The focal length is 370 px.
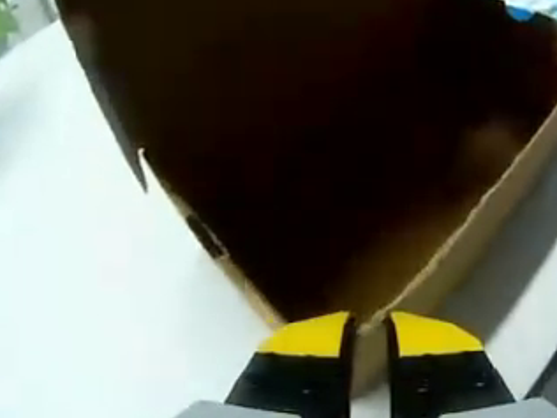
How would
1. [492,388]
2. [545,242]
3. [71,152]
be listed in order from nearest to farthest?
[492,388] < [545,242] < [71,152]

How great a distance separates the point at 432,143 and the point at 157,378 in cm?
26.1

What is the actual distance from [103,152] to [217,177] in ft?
0.66

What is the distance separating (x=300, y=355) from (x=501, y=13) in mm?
301

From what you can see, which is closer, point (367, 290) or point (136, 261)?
point (367, 290)

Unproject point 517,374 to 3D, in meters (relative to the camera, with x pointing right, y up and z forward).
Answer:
(0.122, -0.098, 0.160)

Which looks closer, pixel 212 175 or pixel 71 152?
pixel 212 175

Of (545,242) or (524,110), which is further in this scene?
(524,110)

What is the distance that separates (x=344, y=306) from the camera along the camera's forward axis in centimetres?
21.2

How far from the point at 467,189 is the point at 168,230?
225 millimetres

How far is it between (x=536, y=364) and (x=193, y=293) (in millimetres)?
216

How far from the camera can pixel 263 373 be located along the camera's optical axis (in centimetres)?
8.7

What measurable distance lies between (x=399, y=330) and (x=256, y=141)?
0.563 feet

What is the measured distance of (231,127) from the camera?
0.740 feet

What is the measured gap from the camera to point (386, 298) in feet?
0.68

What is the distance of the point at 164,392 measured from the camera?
0.21 metres

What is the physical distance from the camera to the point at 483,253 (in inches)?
8.03

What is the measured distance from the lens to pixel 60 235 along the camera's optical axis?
309 millimetres

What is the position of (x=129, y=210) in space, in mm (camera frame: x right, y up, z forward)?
(-130, -5, 306)

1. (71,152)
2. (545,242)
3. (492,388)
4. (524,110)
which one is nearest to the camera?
(492,388)

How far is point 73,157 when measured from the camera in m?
0.38

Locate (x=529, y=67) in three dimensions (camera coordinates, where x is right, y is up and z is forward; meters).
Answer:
(0.208, 0.116, 0.244)

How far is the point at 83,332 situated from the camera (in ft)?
0.80
